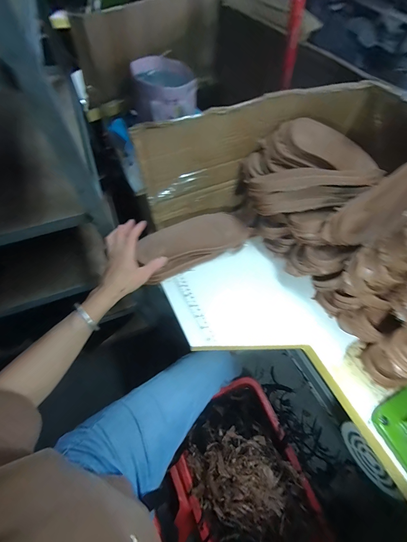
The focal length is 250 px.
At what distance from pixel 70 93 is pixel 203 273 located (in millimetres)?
744

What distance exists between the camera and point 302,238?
0.471 m

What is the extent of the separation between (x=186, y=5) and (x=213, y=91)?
12.48 inches

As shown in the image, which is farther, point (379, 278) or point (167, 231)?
point (167, 231)

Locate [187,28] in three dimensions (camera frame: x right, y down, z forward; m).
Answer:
(-0.052, -0.809, 0.842)

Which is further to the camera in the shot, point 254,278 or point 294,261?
point 254,278

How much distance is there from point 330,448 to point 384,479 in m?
0.679

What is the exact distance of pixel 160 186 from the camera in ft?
1.754

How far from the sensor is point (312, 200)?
0.481 meters

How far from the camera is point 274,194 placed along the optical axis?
49.0cm

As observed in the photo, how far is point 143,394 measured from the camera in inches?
21.92

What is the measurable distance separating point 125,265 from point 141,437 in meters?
0.347

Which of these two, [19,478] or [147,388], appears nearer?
[19,478]

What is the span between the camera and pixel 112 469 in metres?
0.427

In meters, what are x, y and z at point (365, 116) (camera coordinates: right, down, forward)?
(0.355, -0.340, 0.555)

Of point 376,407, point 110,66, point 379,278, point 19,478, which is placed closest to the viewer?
point 19,478

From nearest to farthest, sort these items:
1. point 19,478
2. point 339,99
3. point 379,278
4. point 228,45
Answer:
point 19,478
point 379,278
point 339,99
point 228,45

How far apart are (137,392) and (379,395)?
0.480 meters

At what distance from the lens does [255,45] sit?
0.981 metres

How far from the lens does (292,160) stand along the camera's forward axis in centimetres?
52.6

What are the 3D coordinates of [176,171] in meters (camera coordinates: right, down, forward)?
(-0.056, -0.210, 0.535)

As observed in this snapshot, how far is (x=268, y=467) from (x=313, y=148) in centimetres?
92.7

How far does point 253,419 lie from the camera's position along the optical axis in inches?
36.66
